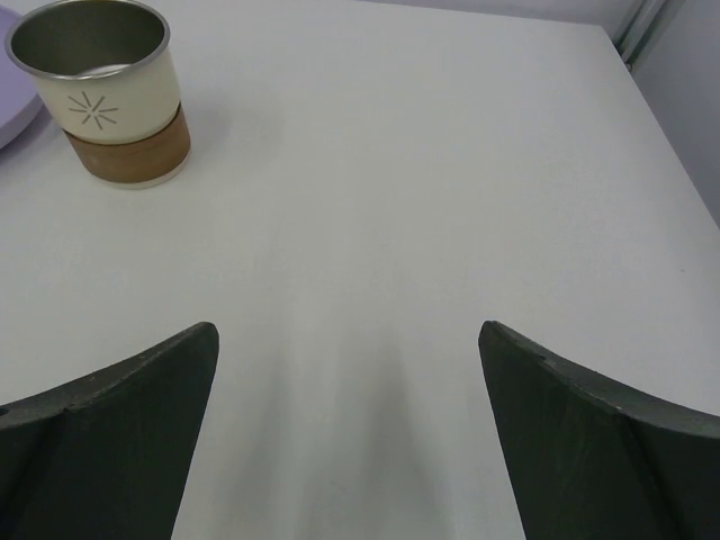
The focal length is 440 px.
Suppose the picture is rotated 180 degrees. Which side of the gripper would the cup then be on, right or left?
right
If you cut the picture in two and binned the half with the cup, which half, left or right, did you bin?
left
